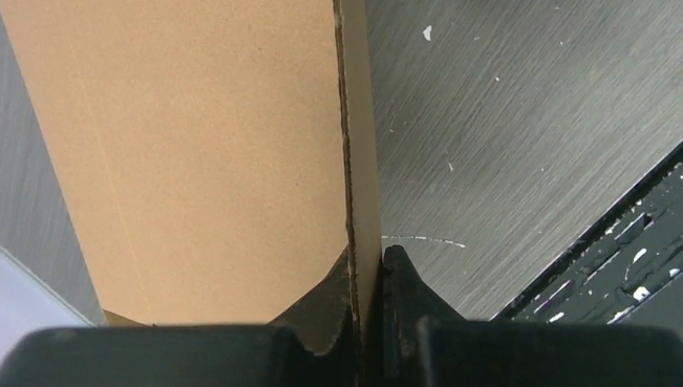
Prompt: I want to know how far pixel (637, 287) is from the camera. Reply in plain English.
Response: Depth: 33.8cm.

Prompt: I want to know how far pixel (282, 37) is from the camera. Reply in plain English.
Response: Depth: 18.6cm.

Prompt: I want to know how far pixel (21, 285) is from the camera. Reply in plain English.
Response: Depth: 73.0cm.

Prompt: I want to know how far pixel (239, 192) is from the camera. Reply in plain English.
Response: Depth: 21.9cm.

